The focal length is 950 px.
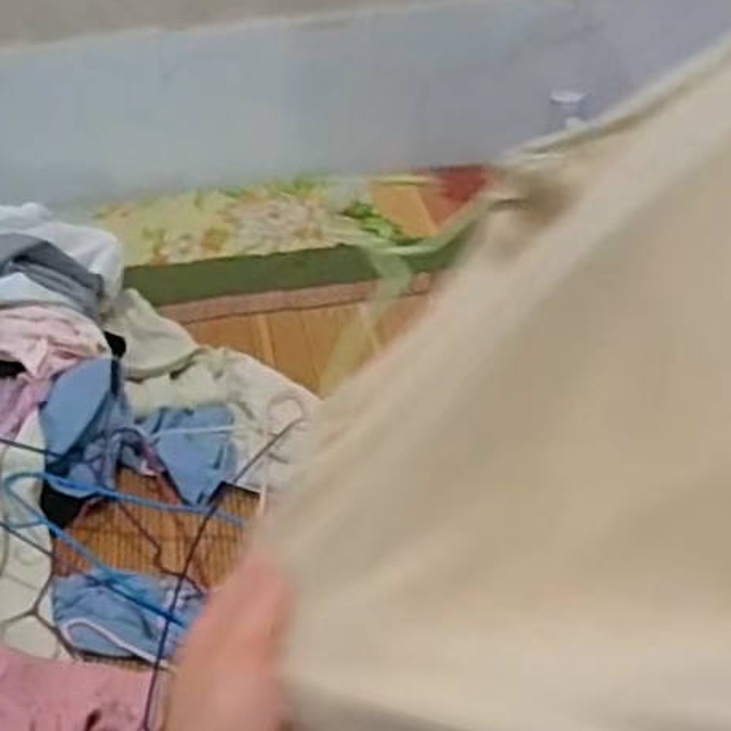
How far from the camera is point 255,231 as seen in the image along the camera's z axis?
140.1 centimetres

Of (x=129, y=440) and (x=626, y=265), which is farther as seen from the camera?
(x=129, y=440)

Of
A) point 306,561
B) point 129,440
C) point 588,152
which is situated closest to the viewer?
point 306,561

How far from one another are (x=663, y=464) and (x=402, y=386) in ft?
0.36

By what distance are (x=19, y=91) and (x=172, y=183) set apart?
0.26m

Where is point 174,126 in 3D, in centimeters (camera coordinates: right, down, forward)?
(-29.3, -35.7, 148.2)

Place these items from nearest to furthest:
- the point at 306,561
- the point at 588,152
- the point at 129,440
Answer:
the point at 306,561, the point at 588,152, the point at 129,440

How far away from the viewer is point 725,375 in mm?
394

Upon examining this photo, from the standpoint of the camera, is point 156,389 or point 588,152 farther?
point 156,389

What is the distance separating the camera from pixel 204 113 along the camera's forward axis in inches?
58.54

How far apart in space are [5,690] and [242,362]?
0.49 meters

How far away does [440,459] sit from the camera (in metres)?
0.40

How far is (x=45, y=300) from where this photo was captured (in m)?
1.00

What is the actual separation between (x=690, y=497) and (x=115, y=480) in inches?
24.89

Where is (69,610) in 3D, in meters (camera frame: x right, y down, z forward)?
(-0.247, 0.204, 0.752)

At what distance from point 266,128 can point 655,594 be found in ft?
4.11

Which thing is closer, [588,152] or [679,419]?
[679,419]

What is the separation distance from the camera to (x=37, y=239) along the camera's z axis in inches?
41.12

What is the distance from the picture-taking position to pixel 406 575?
37.4cm

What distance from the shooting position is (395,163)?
1.58 meters

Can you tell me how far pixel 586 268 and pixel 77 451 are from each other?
601mm

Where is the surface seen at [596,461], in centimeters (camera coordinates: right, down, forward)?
(9.2, 3.9, 38.9)

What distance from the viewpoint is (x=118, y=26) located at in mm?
1404
